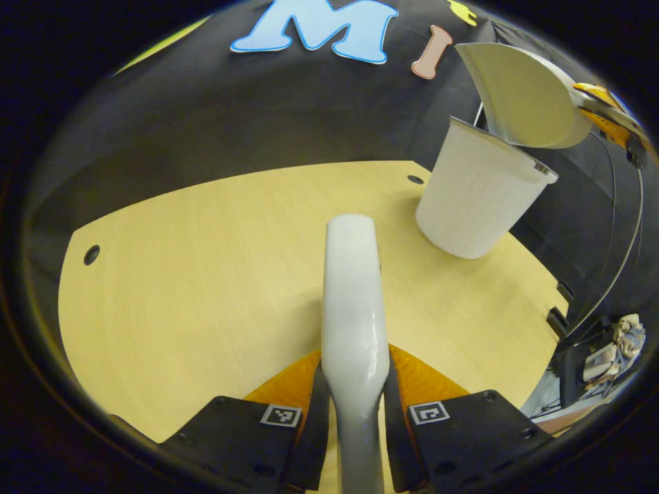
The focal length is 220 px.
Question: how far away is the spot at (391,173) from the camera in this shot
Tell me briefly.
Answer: Seen from the camera, the spot at (391,173) lies at a depth of 68.2 cm.

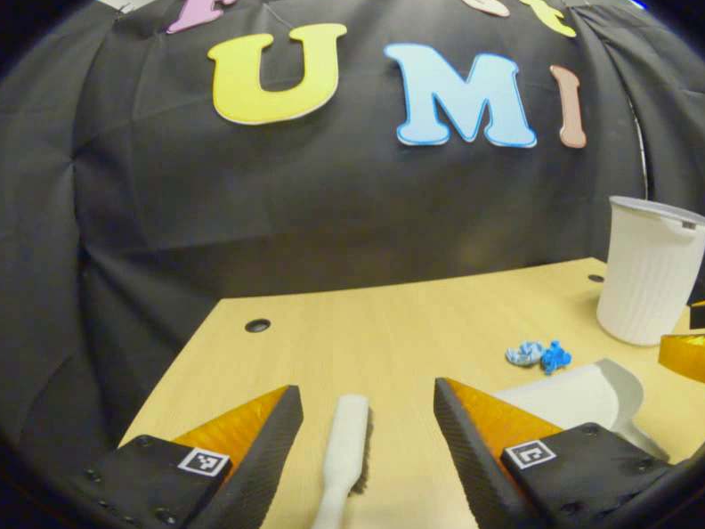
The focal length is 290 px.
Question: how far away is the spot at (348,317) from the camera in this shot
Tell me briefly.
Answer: Seen from the camera, the spot at (348,317) lies at a depth of 59.4 cm.

